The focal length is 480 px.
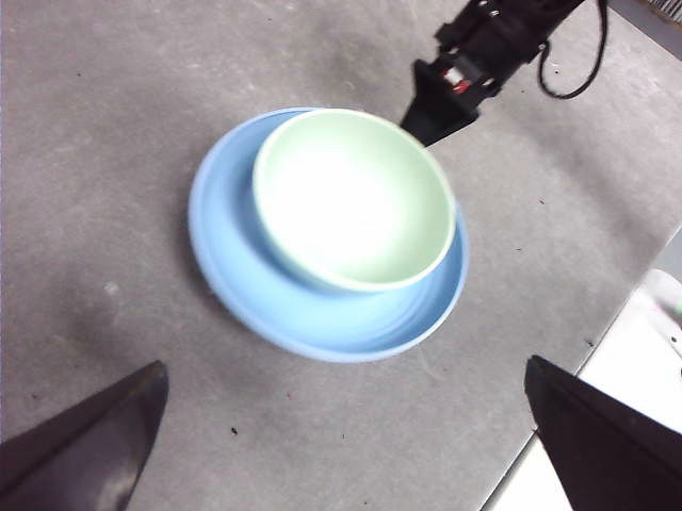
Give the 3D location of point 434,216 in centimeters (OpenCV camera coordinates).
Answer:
(6.3, -2.9, 35.7)

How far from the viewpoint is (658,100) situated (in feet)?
2.351

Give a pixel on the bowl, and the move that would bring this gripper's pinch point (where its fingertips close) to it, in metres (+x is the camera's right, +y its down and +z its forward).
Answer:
[352, 196], offset (0.001, -0.076, 0.252)

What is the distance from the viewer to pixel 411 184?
1.216 feet

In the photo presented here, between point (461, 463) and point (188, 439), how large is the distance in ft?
0.633

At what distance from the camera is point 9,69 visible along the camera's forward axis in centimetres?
42.7

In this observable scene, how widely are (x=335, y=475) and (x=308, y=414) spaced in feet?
0.142

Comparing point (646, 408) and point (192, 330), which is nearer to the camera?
point (192, 330)

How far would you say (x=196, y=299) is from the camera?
362 millimetres

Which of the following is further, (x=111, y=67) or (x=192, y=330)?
(x=111, y=67)

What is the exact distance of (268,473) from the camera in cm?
31.5

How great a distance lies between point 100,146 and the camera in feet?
1.351

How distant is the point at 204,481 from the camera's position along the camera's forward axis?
0.302m

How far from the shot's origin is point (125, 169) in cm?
40.6

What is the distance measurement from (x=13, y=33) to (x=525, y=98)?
0.569 metres

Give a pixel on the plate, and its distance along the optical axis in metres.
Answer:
(310, 309), 0.333 metres

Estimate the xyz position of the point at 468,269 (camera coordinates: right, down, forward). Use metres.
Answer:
(0.111, 0.013, 0.451)

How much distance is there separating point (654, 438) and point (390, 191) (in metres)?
0.305

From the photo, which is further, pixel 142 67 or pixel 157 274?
pixel 142 67
